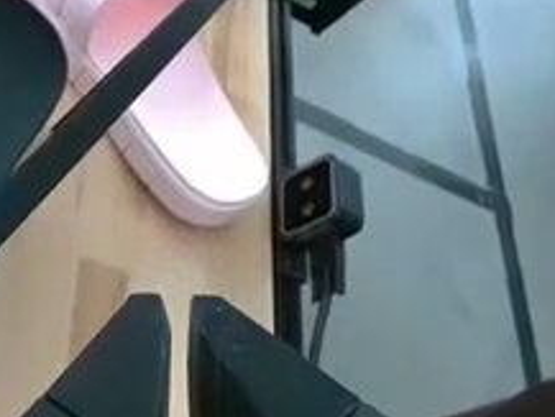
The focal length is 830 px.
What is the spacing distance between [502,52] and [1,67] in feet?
8.838

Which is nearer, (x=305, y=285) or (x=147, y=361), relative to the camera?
(x=147, y=361)

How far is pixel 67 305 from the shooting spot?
0.414 metres

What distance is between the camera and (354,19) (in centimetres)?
238.5

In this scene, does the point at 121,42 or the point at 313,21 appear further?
the point at 313,21

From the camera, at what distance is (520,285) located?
2324 millimetres

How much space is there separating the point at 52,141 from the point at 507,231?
2283 millimetres

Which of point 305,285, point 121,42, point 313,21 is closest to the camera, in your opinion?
point 121,42

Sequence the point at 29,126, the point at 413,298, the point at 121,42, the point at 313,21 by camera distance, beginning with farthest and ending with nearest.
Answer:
1. the point at 413,298
2. the point at 313,21
3. the point at 121,42
4. the point at 29,126

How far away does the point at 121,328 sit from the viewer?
0.090 metres

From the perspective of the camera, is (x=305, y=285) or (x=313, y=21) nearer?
(x=305, y=285)

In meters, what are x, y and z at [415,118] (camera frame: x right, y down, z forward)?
(0.358, -0.245, 2.363)

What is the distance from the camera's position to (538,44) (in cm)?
306.8

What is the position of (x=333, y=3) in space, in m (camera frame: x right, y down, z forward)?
(0.058, -0.230, 0.955)

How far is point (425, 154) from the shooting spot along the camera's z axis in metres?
2.313

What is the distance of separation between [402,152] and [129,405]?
2.206 metres

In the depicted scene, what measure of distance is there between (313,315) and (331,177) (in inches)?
3.41

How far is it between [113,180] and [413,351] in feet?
5.066

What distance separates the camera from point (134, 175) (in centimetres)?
47.9

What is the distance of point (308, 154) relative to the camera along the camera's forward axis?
1989 millimetres

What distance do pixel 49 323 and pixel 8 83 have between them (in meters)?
0.124

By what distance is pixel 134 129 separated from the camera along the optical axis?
1.534 ft

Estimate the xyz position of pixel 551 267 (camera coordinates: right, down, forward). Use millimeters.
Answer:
(731, 160, 2470)
